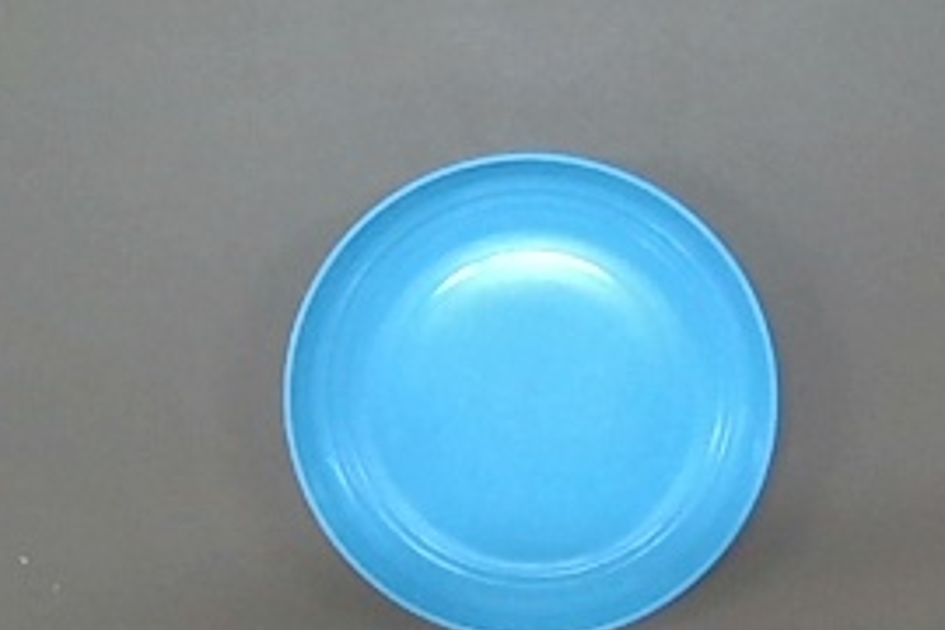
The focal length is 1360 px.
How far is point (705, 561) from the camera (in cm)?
54.6
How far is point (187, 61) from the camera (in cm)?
56.1
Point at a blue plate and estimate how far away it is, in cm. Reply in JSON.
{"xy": [533, 379], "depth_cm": 55.9}
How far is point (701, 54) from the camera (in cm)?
55.4
